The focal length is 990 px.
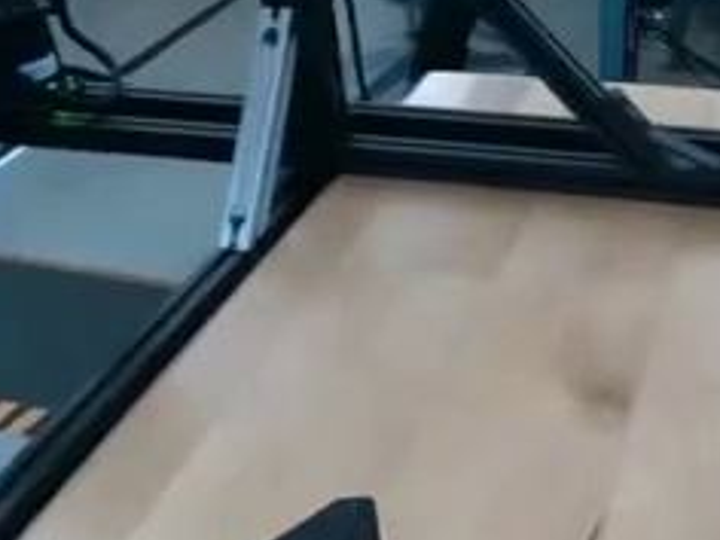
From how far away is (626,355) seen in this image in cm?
47.7

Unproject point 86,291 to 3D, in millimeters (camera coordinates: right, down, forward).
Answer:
(-562, 52, 2246)

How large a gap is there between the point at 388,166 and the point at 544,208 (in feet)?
0.374

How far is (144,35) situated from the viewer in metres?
3.503

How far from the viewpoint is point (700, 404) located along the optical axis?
1.435 ft

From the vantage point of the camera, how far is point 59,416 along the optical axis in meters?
0.487

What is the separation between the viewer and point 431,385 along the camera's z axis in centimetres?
47.8

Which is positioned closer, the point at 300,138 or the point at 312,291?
the point at 312,291

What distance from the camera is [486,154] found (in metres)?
0.652

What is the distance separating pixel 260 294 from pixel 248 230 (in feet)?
0.188

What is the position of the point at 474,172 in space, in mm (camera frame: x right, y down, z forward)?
(75, -63, 651)

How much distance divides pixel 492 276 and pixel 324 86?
18.5cm

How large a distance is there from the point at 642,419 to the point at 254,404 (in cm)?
18.3

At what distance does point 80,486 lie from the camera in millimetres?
453

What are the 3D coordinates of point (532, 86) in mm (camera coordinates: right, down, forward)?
(135, -141, 778)

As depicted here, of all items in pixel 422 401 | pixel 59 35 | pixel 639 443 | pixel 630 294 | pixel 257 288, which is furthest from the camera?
pixel 59 35

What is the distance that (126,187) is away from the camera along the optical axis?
267.0 cm

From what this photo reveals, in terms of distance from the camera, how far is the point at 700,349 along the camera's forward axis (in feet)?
1.547

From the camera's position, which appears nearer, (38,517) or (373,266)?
(38,517)

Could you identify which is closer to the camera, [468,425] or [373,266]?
[468,425]

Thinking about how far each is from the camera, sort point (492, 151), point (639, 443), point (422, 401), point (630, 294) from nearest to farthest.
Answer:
point (639, 443)
point (422, 401)
point (630, 294)
point (492, 151)

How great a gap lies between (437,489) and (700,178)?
28.5 cm

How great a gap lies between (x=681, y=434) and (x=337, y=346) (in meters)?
0.183
